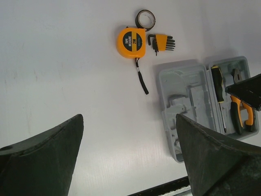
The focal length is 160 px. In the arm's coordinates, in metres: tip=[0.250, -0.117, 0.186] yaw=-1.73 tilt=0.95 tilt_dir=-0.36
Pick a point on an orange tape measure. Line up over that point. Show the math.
Orange tape measure: pixel (131, 42)
Going straight down, the gripper lands at: (106, 111)
Error right in the image ≈ 0.046 m
Error up in the image ≈ 0.136 m
Image right, in the arm's axes = (cos(yaw), sin(yaw)) = (cos(-1.73), sin(-1.73)) = (-0.159, -0.987)
Image up, in the arm's axes = (-sin(yaw), cos(yaw)) = (0.987, -0.159)
Move = error right × image right + error up × image up = 0.046 × (-0.159, -0.987) + 0.136 × (0.987, -0.159) = (0.127, -0.067) m
Target = tip + move = (0.250, -0.117) + (0.127, -0.067) = (0.377, -0.184) m
Length of the move = √(0.127² + (-0.067)²) = 0.144 m
Already lined up (within 0.02 m)? 0.144 ≥ 0.02, so no
